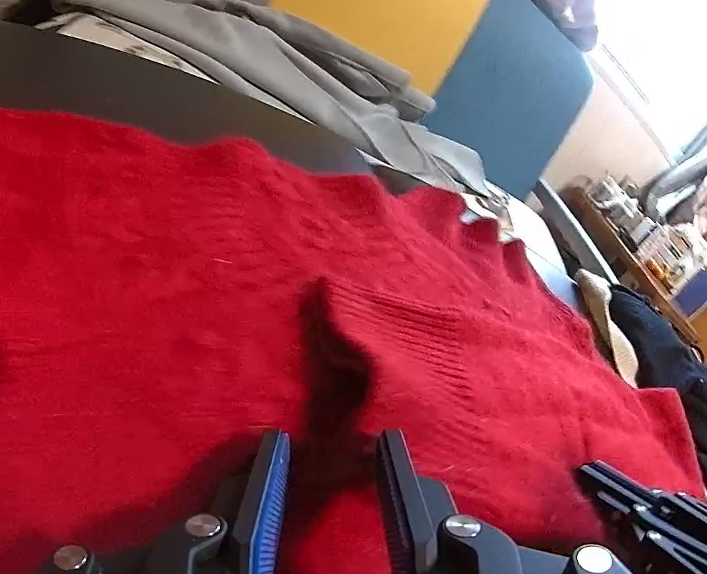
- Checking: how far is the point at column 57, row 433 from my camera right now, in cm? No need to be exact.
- 9 centimeters, roughly.
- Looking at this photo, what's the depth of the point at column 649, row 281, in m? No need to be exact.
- I'd say 1.12 meters.
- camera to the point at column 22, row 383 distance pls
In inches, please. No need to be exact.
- 4 inches, roughly.
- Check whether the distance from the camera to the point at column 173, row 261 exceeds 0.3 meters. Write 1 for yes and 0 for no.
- 0
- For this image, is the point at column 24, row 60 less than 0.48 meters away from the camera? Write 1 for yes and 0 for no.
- 1
